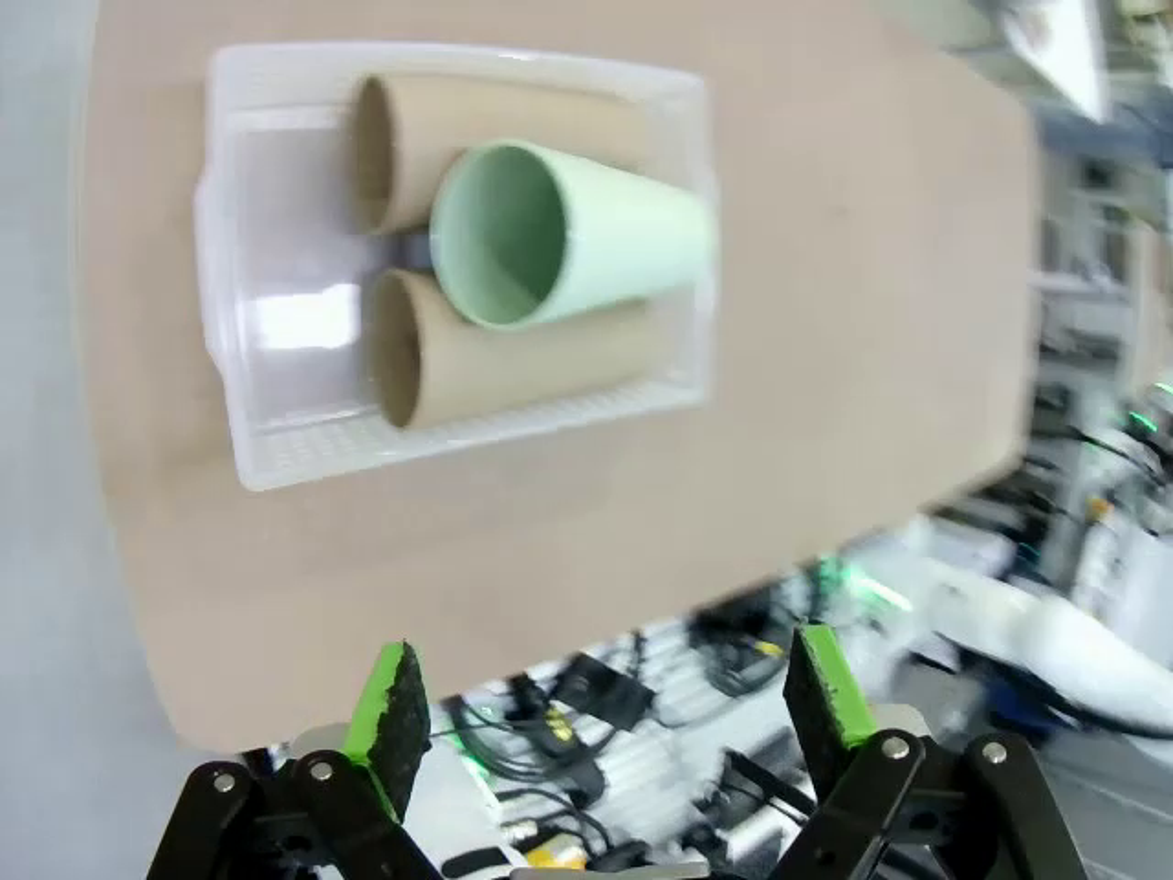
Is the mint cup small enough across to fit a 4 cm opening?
no
